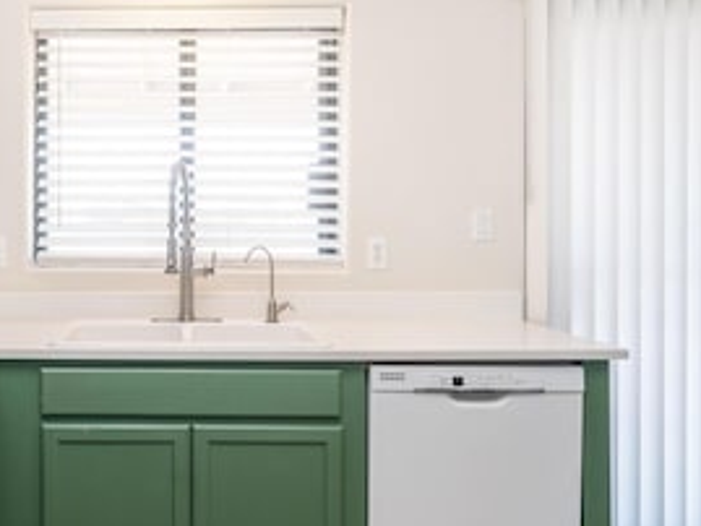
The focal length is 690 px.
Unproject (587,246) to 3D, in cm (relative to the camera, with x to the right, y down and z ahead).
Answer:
(79, -7, 275)

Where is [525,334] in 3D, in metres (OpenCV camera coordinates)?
(0.50, 0.22, 2.40)

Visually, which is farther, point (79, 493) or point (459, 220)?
point (459, 220)

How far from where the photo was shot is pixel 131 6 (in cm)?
236

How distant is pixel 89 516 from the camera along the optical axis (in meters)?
1.86

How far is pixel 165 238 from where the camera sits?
2481mm

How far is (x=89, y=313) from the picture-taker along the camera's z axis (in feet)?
7.76

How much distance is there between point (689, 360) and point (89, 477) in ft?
6.94

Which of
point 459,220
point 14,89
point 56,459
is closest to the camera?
point 56,459

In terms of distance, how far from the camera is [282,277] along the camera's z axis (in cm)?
256

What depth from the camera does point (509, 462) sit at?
84.6 inches

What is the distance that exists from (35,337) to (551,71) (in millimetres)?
2006

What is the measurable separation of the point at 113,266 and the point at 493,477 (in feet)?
4.57

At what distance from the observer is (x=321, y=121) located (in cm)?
262

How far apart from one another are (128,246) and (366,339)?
94 centimetres

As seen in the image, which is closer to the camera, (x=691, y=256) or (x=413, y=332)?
(x=413, y=332)

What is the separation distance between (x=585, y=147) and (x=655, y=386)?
87 cm

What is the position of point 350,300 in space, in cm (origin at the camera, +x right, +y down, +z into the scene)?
(-3, 13, 261)

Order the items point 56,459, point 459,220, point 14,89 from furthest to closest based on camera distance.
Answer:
point 459,220 > point 14,89 > point 56,459

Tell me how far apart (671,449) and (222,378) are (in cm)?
170

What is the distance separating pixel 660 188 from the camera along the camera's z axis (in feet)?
9.14

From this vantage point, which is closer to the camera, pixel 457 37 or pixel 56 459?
pixel 56 459

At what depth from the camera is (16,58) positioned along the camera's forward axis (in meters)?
2.26
